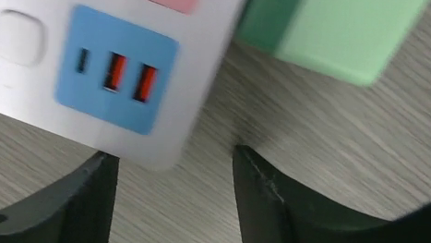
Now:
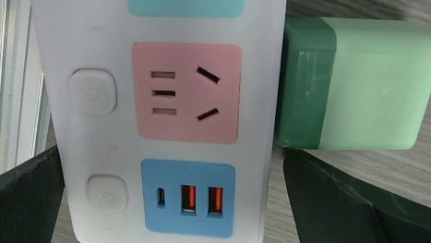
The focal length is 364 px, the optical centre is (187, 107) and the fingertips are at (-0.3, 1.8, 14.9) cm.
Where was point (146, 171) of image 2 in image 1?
[75, 21]
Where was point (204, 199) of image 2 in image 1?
[132, 77]
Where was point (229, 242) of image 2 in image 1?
[145, 141]
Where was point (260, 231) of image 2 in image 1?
[186, 136]
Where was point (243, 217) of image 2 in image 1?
[169, 114]
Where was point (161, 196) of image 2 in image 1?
[82, 60]
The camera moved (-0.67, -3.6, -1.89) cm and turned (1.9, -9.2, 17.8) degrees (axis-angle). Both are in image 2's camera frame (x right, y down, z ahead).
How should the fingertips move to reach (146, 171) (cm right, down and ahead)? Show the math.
Match in image 1: (75, 21)
Lens distortion: small
With the camera's turn undone = (75, 21) rotated by (-1.9, 9.2, -17.8) degrees = (118, 64)
Parallax in y = 64 - 171 = -107 px
Pixels from centre = 64 - 107 = -43 px
Depth = (focal length · move down - pixels from centre · move ahead) / parallax = (364 · (-3.6) - (-43) · (-1.89)) / (-107) = (-1310.4 - 81.27) / (-107) = -1391.67 / (-107) = 13.0 cm
Right of the camera = (x - centre x) · depth / focal length = (146 - 187) · 13.0 / 364 = -1.5 cm
Down from the camera = (y - centre y) · depth / focal length = (171 - 107) · 13.0 / 364 = 2.3 cm
Offset = (right, down, depth) - fingertips = (-1.5, 2.3, 13.0) - (-0.3, 1.8, 14.9) = (-1.2, 0.5, -1.9) cm
Between the fingers? maybe
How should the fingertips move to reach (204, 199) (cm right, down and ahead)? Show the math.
Match in image 1: (132, 77)
Lens distortion: small
With the camera's turn undone = (132, 77) rotated by (-1.9, 9.2, -17.8) degrees = (185, 98)
Parallax in y = 98 - 199 = -101 px
Pixels from centre = 98 - 107 = -9 px
Depth = (focal length · move down - pixels from centre · move ahead) / parallax = (364 · (-3.6) - (-9) · (-1.89)) / (-101) = (-1310.4 - 17.01) / (-101) = -1327.41 / (-101) = 13.1 cm
Right of the camera = (x - centre x) · depth / focal length = (204 - 187) · 13.1 / 364 = 0.6 cm
Down from the camera = (y - centre y) · depth / focal length = (199 - 107) · 13.1 / 364 = 3.3 cm
Offset = (right, down, depth) - fingertips = (0.6, 3.3, 13.1) - (-0.3, 1.8, 14.9) = (0.9, 1.5, -1.8) cm
Between the fingers? yes
